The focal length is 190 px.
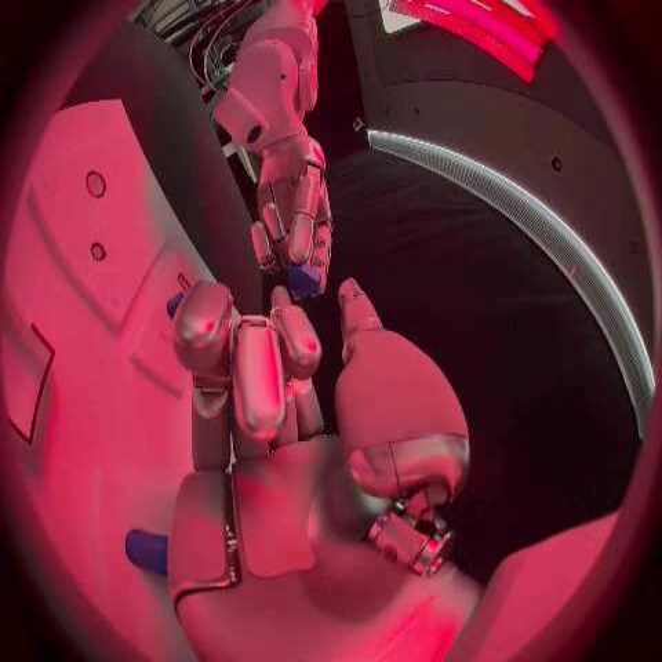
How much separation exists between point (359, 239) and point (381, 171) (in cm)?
102.2

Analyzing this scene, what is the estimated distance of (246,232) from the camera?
453 millimetres

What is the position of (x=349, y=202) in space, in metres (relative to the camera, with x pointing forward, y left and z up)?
(1.334, -0.178, 0.819)

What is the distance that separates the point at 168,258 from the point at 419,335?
72.7cm

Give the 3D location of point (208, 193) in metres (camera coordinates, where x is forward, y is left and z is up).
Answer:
(0.259, 0.209, 0.196)

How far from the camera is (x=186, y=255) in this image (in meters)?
0.17

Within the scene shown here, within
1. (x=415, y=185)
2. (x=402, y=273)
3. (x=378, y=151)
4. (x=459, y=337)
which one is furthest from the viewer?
(x=378, y=151)

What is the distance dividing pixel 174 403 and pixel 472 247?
1.21 m

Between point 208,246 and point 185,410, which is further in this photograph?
point 208,246

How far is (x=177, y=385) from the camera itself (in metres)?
0.12

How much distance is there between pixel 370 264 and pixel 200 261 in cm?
83.5

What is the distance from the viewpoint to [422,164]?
4.630 ft

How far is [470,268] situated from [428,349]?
0.47m

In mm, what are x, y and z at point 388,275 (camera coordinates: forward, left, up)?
(849, -292, 217)

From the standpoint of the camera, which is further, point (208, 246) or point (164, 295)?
point (208, 246)

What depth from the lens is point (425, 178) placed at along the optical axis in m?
1.28

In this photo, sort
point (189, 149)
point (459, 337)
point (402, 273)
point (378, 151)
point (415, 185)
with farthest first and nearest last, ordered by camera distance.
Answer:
point (378, 151), point (415, 185), point (402, 273), point (459, 337), point (189, 149)

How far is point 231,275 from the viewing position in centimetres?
29.6

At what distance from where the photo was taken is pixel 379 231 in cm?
104.2

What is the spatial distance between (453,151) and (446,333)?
1382 mm

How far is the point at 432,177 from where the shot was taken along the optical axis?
4.206ft

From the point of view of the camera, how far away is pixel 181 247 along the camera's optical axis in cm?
16.2

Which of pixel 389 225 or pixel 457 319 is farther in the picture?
pixel 389 225
